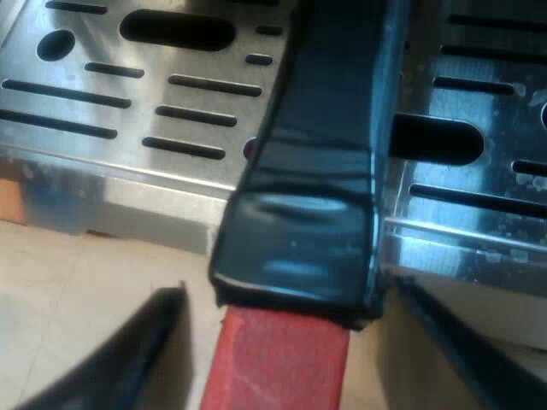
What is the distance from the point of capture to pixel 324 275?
8.3 centimetres

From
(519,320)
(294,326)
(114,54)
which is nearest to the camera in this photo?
(294,326)

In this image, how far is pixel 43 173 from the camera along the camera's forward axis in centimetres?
22.6

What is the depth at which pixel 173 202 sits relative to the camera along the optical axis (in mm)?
212

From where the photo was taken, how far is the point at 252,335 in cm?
8.3

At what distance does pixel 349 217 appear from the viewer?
0.088 metres

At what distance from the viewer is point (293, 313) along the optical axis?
84 mm

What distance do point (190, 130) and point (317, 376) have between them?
0.525 ft

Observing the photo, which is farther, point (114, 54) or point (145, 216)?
point (114, 54)

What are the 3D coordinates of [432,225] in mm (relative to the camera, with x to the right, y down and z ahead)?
(54, 4, 188)

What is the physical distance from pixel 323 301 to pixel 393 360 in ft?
0.120

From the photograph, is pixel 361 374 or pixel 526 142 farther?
pixel 361 374

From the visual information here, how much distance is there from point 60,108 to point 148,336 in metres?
0.168

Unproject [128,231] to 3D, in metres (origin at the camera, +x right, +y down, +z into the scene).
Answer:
(-0.068, 0.008, 0.232)

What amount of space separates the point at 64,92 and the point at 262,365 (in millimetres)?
201

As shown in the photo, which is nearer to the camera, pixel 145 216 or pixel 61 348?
pixel 145 216

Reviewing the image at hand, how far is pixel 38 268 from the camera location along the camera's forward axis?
0.885 ft

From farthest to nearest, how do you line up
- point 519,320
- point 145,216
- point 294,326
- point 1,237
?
point 1,237 > point 145,216 > point 519,320 > point 294,326

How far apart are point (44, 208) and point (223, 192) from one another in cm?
9.2

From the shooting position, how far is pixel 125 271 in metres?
0.261

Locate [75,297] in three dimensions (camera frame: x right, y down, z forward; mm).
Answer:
(-101, 41, 260)

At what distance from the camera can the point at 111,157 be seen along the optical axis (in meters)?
0.222
